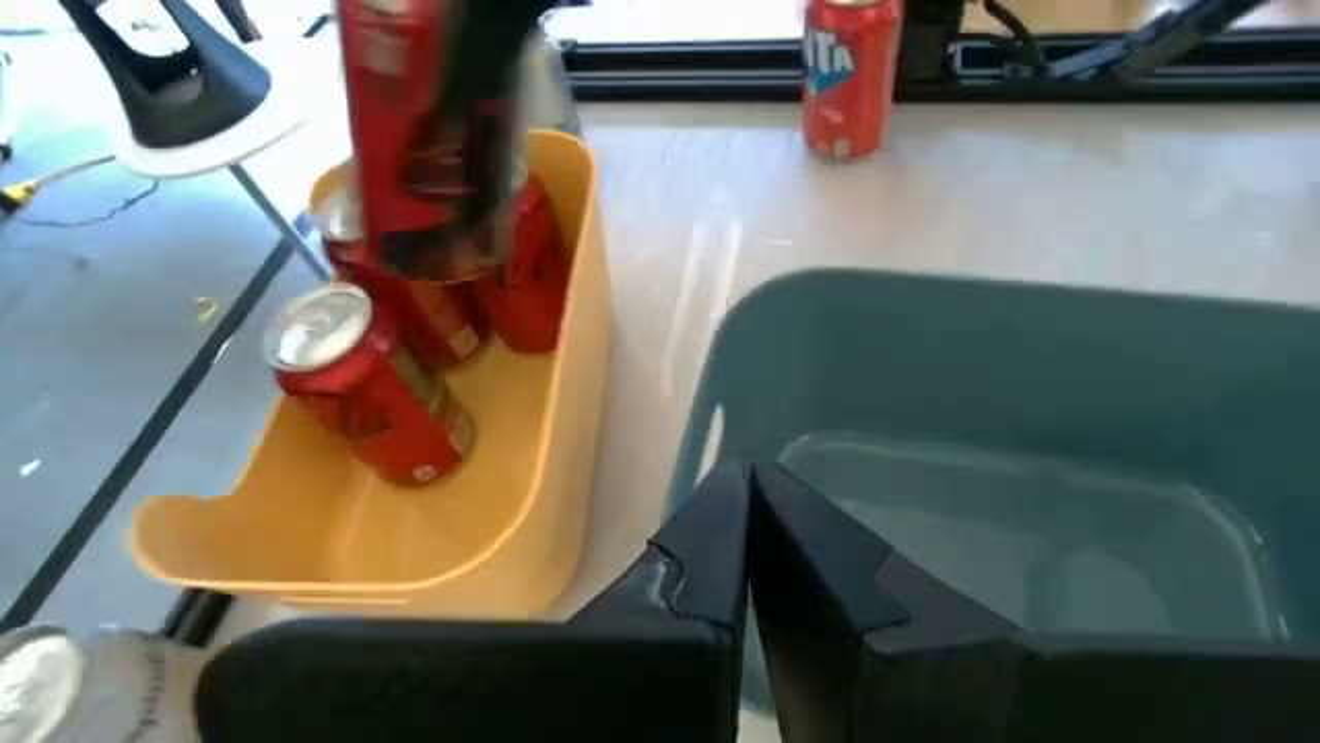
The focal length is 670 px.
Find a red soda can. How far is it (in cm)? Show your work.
Pixel: (850, 42)
Opposite edges: (808, 78), (894, 80)
Size in the image = √((894 - 808)² + (80 - 78)²) = 86 px
True size ≈ 6.0 cm
Depth = focal length × true size / size in the image = 670 × 6.0 / 86 = 46.7 cm
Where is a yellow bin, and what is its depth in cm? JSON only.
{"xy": [322, 539], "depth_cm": 37.8}
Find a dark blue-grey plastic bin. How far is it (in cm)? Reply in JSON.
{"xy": [1061, 434], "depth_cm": 33.6}
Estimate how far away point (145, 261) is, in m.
2.043
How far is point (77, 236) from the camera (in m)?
2.175
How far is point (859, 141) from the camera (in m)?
0.492
